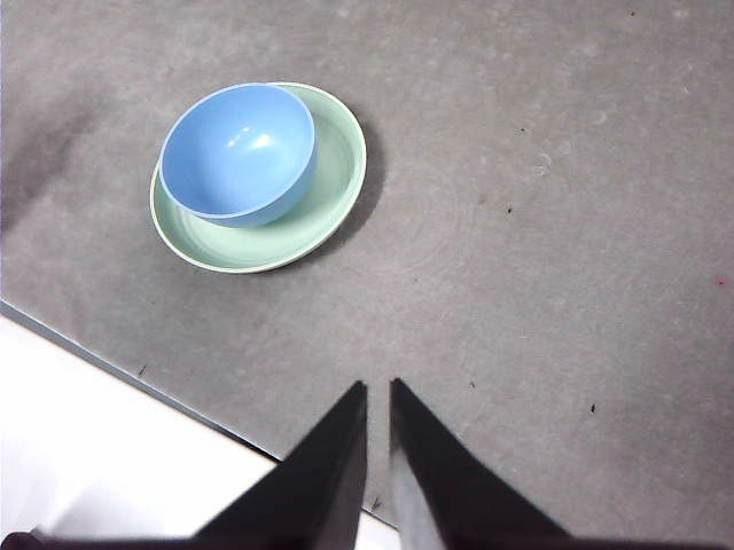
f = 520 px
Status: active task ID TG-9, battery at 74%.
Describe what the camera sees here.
A blue bowl sits in a pale green dish on a scuffed grey surface with small dark marks. The dark, blurry tips of a gripper reach in from the bottom edge, and a bright white area lies beyond the edge of the surface at the lower left.
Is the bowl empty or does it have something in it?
The bowl is empty.
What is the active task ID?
TG-9
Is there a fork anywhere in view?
No, there is no fork in view.
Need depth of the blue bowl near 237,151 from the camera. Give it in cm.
47.7 cm, roughly.
